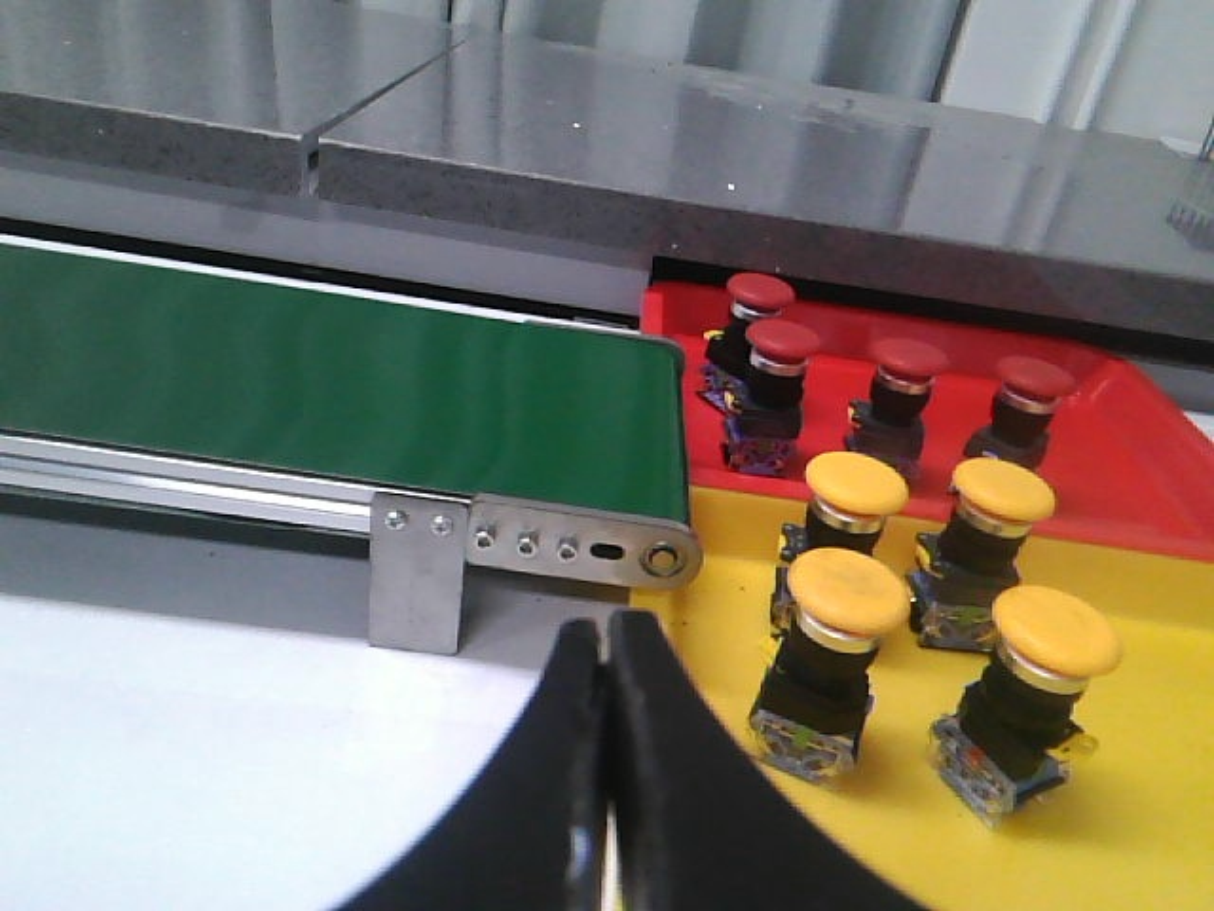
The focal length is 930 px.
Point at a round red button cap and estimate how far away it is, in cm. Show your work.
Position in the image: (761, 293)
Opposite edges: (731, 293), (793, 293)
Apparent span = 793 - 731 = 62 px
Actual span ~ 3.5 cm
Depth = focal length * actual span / apparent span = 930 * 3.5 / 62 = 52.5 cm
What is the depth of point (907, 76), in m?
1.17
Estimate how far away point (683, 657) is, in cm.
36.2
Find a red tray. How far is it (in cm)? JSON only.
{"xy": [1127, 465], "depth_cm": 55.6}
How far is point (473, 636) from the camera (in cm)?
36.1
